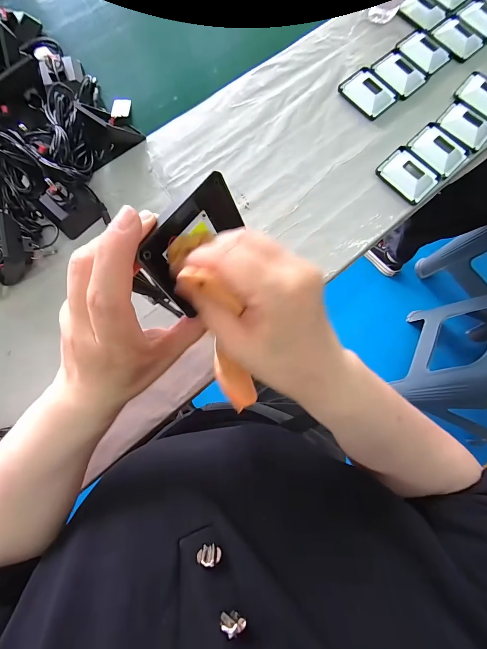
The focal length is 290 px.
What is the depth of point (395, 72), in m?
0.458
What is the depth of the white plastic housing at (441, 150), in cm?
43.5
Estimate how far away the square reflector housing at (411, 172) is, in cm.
42.6
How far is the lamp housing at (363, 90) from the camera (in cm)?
45.7
